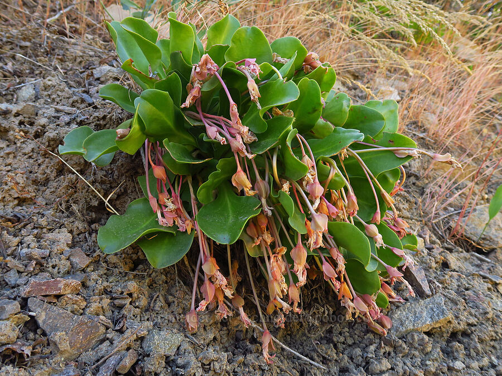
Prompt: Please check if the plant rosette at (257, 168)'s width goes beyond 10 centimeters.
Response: Yes.

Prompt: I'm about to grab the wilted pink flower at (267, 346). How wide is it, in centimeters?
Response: 0.9

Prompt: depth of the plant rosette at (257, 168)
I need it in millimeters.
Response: 404

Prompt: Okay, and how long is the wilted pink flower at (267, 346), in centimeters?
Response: 2.8

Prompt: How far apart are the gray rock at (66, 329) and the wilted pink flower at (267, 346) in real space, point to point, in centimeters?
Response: 15.1

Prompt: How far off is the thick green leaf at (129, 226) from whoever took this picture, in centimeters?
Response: 39.3

